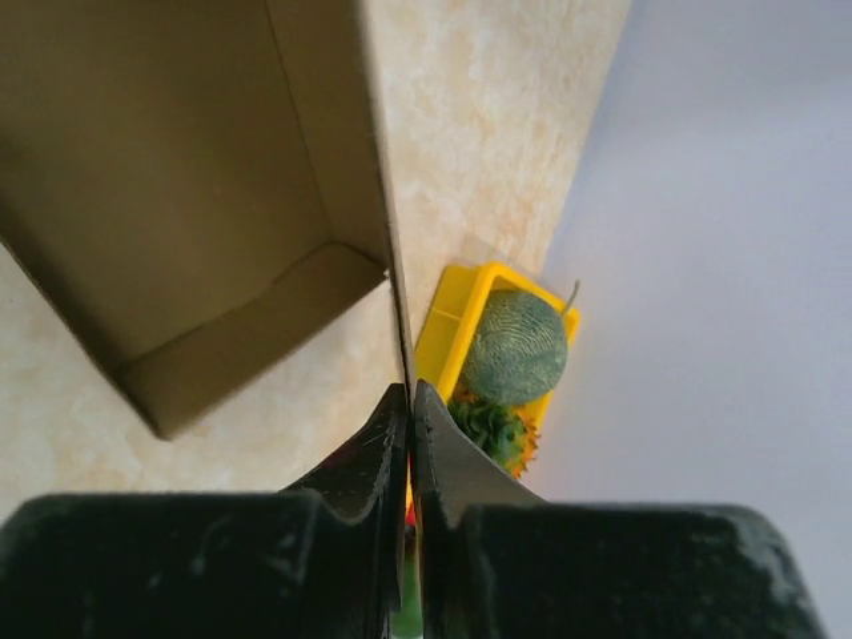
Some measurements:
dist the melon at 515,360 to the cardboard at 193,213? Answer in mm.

307 mm

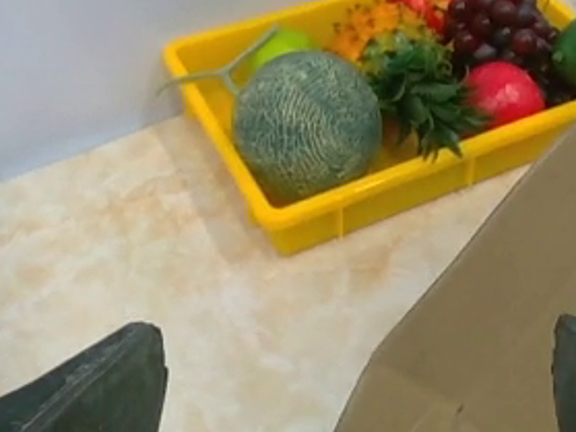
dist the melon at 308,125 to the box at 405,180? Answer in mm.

89 mm

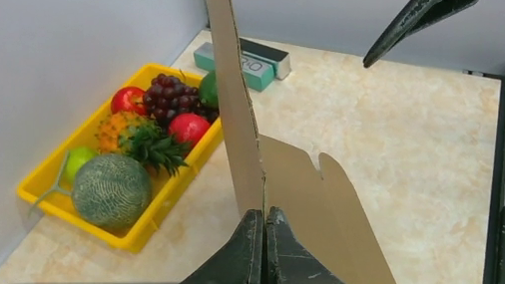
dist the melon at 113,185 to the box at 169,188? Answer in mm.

86 mm

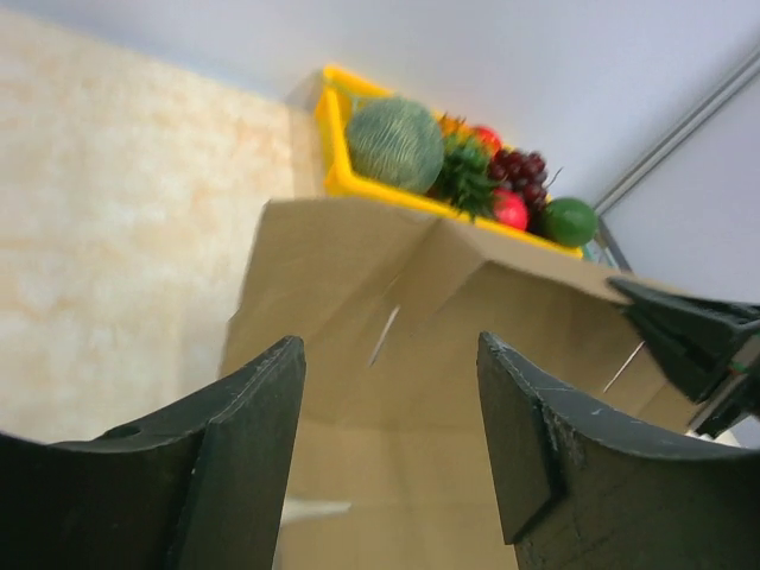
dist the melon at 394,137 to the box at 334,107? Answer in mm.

111 mm

